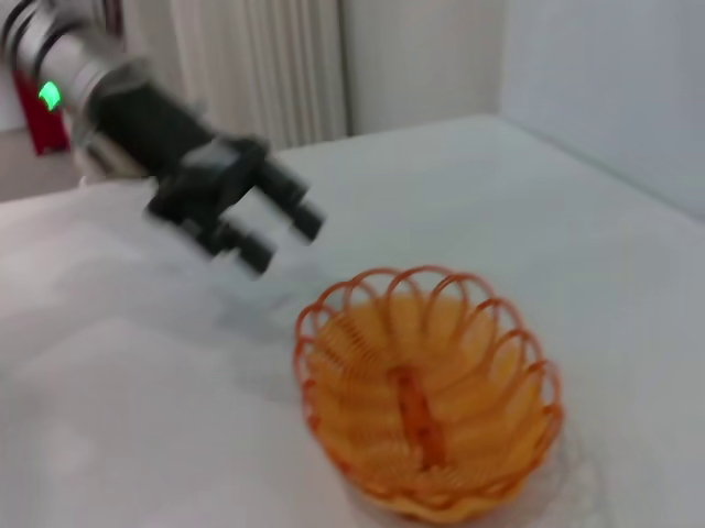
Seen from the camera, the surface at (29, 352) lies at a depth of 0.44 m.
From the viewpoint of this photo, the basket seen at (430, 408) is 0.35 m away.
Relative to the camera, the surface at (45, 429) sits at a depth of 0.37 m.
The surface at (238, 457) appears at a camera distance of 0.34 m.
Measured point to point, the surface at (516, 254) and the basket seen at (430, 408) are 0.19 m apart.
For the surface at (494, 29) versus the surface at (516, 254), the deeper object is the surface at (494, 29).
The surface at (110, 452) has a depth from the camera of 0.35 m.
